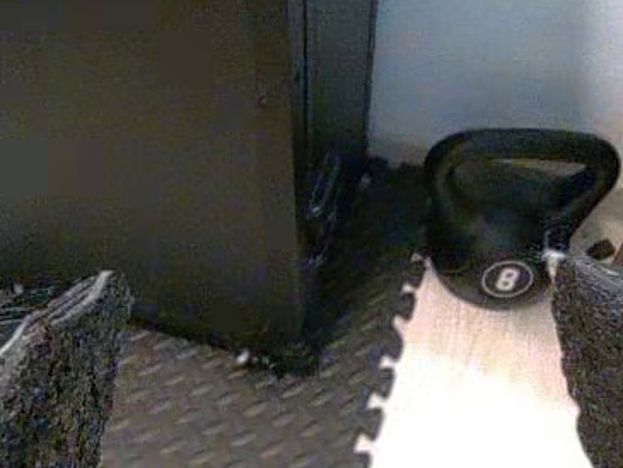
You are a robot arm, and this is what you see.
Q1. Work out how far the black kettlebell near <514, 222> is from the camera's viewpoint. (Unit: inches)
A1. Its depth is about 35.3 inches.

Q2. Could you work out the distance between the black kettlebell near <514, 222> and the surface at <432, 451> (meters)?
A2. Close to 0.300 meters.

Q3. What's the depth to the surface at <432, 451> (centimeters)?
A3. The surface at <432, 451> sits about 84.7 centimeters away.

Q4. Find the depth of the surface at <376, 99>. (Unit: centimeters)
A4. Around 106.2 centimeters.

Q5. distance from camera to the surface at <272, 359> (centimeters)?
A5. It's roughly 86.9 centimeters from the lens.

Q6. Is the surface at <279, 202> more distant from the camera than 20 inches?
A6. yes

